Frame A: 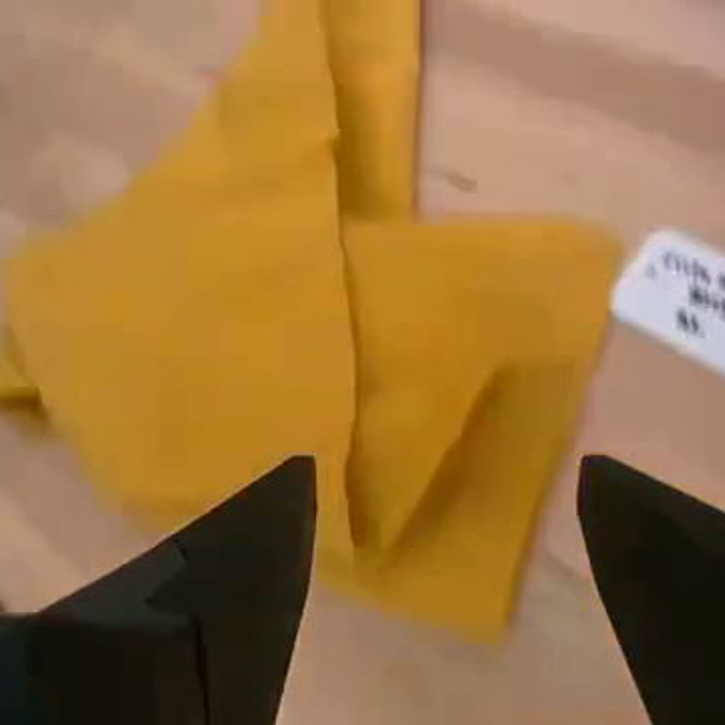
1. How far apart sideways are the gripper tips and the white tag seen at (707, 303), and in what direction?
Right: 0.088 metres.
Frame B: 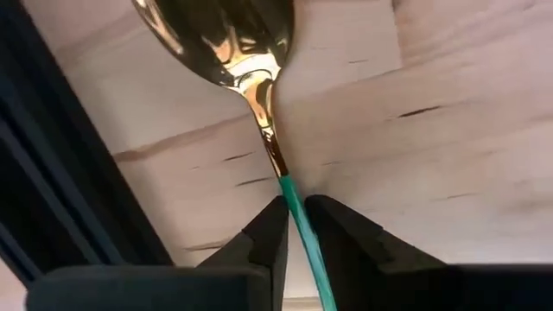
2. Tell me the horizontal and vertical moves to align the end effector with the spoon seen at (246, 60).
Left: 0.019 metres, up: 0.054 metres.
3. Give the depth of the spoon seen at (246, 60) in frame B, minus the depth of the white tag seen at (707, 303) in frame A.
-0.120 metres.
